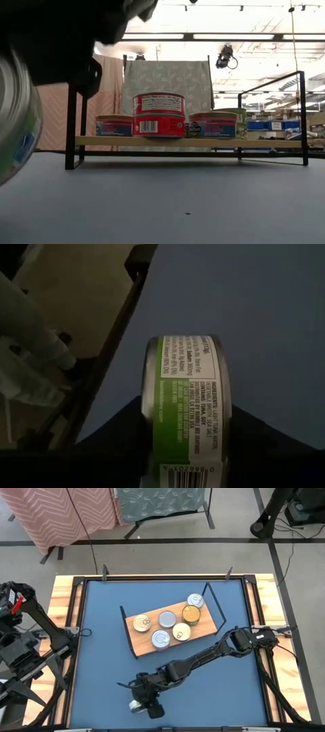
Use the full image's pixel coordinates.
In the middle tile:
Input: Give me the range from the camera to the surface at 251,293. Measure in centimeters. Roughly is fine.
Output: The surface at 251,293 sits about 18 cm away.
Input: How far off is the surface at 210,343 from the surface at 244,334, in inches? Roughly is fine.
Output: It comes to 3 in.
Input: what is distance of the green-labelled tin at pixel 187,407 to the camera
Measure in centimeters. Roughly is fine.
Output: Estimated at 8 cm.
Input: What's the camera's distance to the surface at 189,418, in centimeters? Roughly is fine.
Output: Estimated at 8 cm.
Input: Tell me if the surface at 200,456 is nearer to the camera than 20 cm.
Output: Yes.
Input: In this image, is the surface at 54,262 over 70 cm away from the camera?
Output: Yes.
